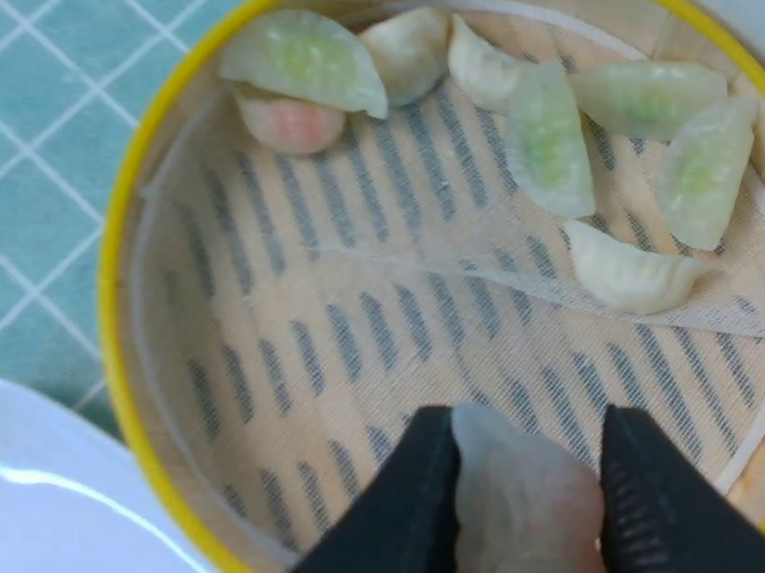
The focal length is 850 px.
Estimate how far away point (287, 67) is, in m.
0.309
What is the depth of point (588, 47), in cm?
34.6
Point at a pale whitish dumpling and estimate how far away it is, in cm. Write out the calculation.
Position in the image: (295, 55)
Edge pixels: (235, 35), (380, 77)
Size in the image = √((380 - 235)² + (77 - 35)²) = 151 px
True size ≈ 5.3 cm
Depth = focal length · true size / size in the image = 850 · 5.3 / 151 = 29.8 cm
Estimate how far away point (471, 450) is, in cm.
10.7
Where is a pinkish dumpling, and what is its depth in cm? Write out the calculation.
Position in the image: (295, 125)
Edge pixels: (240, 112), (337, 138)
Size in the image = √((337 - 240)² + (138 - 112)²) = 100 px
True size ≈ 3.7 cm
Depth = focal length · true size / size in the image = 850 · 3.7 / 100 = 31.4 cm
